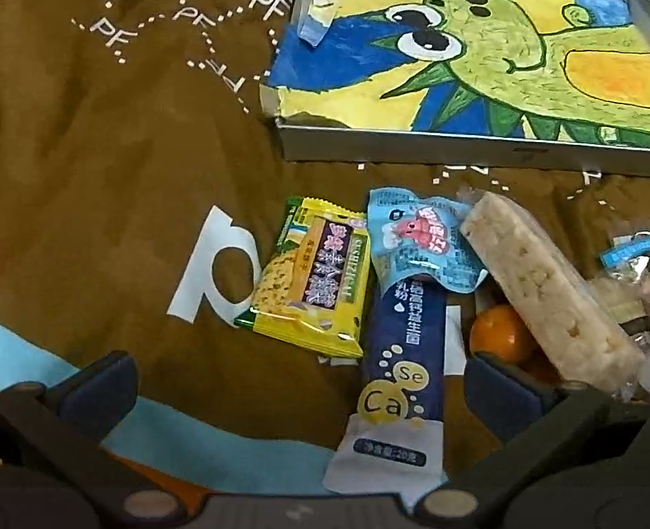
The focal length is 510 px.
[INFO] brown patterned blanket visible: 1
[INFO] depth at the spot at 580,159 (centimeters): 32
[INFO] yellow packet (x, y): 315,283
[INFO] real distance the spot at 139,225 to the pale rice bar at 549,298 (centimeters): 19
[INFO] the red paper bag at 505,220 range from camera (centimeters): red paper bag not visible
